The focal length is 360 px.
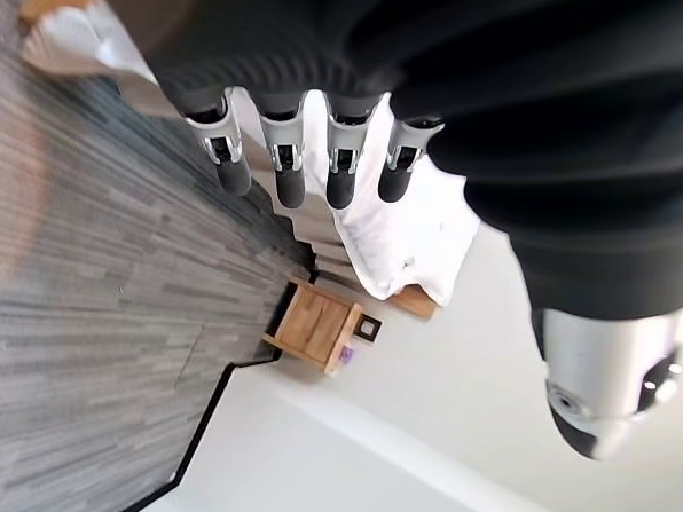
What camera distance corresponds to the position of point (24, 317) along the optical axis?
755mm

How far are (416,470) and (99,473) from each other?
1160 millimetres

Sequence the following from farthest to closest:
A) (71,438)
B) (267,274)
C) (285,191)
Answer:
(267,274) > (71,438) > (285,191)

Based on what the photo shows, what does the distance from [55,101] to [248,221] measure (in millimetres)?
747

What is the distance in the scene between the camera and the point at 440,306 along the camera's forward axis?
203.4cm

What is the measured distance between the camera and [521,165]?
67mm

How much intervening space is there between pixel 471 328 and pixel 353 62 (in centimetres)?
208.0

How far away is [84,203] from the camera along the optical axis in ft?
2.60

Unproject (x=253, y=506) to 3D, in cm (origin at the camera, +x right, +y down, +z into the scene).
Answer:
(-37.8, 108.3, 148.1)

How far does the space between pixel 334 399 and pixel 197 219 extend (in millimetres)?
1277

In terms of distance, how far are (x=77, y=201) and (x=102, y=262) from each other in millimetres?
173

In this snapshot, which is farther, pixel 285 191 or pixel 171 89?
pixel 285 191

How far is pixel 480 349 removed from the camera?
193.0 cm

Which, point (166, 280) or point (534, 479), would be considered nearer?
point (166, 280)

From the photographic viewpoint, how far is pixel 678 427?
164.1cm

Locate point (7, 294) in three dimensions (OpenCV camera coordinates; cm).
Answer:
(-66.8, 7.8, 71.0)

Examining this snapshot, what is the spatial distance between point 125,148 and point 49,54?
0.31 m

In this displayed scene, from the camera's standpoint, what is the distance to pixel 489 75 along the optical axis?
58 millimetres

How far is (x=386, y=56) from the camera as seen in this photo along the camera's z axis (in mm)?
64

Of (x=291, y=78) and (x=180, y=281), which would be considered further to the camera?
(x=180, y=281)

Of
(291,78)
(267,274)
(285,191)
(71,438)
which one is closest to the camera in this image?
(291,78)

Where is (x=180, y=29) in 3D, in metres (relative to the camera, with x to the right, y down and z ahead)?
(-0.029, -0.040, 0.067)

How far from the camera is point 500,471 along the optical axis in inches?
69.30
